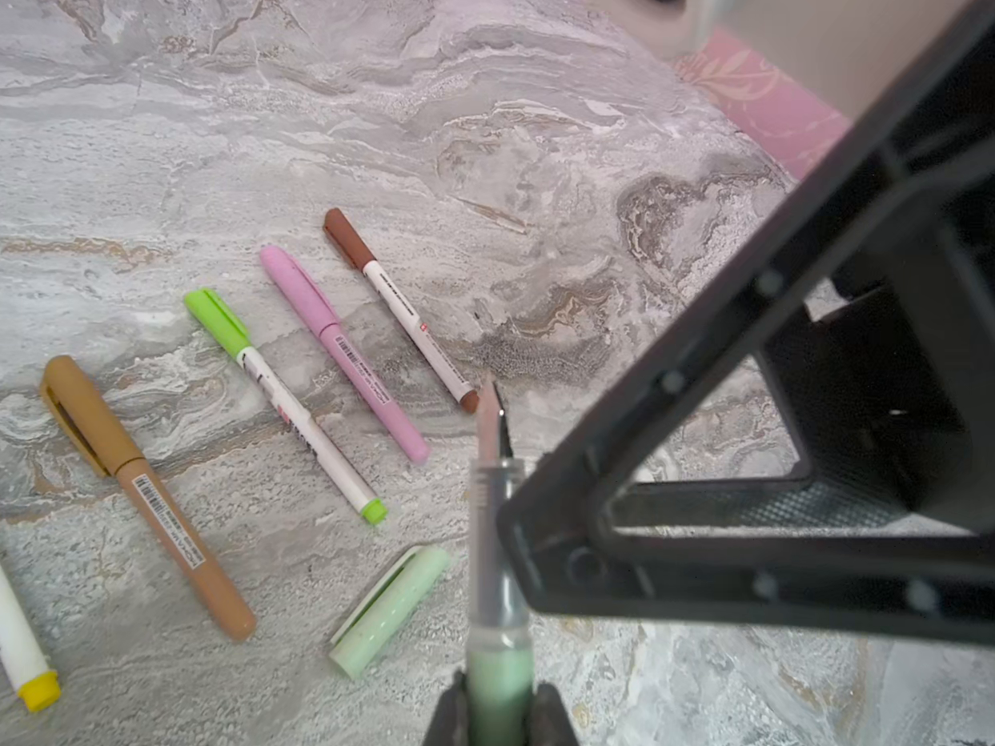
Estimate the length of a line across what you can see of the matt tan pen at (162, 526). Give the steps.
Physical size ≈ 13.7 cm
Opposite edges: (47, 364), (242, 640)
Apparent size = sqrt((242 - 47)^2 + (640 - 364)^2) = 338 px
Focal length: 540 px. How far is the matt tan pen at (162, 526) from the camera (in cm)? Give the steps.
Distance = focal length * physical size / apparent size = 540 * 13.7 / 338 = 21.9 cm
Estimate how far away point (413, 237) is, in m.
0.336
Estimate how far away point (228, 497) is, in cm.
23.1
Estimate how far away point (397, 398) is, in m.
0.276
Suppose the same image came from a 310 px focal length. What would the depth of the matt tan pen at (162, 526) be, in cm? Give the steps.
Distance = focal length * physical size / apparent size = 310 * 13.7 / 338 = 12.6 cm
